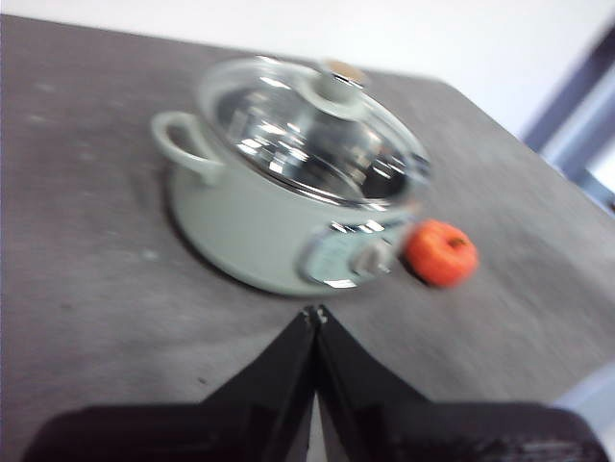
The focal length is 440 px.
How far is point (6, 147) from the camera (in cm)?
44.8
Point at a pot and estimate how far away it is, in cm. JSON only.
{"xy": [250, 231], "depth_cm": 36.1}
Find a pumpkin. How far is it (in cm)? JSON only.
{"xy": [441, 253], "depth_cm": 50.3}
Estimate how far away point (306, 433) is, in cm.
10.8
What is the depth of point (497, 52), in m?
1.22
